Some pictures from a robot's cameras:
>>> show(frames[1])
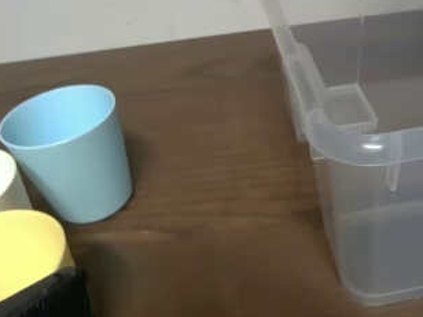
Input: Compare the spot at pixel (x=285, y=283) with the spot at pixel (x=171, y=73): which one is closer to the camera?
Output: The spot at pixel (x=285, y=283)
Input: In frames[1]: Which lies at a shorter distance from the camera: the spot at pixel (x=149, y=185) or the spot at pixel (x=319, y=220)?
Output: The spot at pixel (x=319, y=220)
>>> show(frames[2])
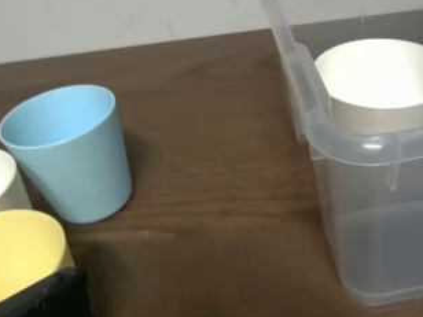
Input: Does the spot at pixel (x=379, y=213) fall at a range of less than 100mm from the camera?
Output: No
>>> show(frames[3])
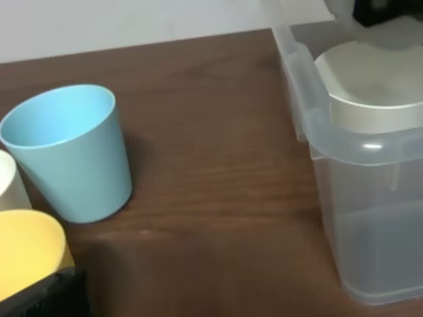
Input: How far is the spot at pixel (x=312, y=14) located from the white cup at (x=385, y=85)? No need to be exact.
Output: Roughly 98mm
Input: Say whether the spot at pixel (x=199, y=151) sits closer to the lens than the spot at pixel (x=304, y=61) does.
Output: No
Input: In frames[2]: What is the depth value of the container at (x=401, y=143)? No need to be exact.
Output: Roughly 170mm
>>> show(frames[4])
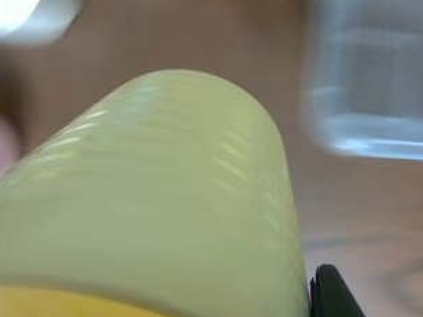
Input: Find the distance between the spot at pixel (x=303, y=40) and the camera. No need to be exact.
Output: Roughly 353mm
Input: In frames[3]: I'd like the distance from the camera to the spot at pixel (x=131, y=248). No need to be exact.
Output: Roughly 335mm
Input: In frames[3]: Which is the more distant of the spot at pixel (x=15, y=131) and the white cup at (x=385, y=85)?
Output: The white cup at (x=385, y=85)
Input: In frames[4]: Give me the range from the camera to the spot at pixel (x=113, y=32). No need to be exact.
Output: Roughly 366mm
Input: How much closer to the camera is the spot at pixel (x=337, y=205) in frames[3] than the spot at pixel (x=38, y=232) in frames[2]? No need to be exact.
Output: 43mm
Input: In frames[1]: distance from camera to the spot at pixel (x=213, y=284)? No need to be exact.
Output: Roughly 298mm
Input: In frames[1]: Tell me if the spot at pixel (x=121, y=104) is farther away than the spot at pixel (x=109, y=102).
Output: Yes
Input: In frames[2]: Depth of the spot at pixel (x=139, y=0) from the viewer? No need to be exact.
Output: Roughly 575mm
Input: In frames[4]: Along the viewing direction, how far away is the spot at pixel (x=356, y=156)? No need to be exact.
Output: Roughly 359mm
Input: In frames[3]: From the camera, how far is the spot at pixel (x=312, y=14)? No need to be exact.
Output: Roughly 392mm
